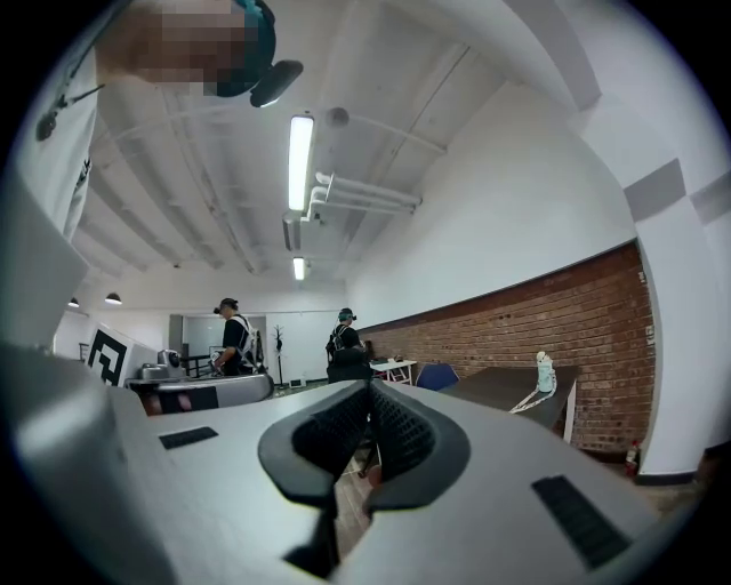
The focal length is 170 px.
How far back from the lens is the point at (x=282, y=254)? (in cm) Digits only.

443.3

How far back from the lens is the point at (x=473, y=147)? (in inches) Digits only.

51.1

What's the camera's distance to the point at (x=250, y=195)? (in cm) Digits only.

242.5

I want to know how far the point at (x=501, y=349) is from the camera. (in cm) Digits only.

136.0

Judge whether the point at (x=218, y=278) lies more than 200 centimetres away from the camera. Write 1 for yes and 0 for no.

1

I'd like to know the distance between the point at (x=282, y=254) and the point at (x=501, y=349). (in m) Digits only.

5.030

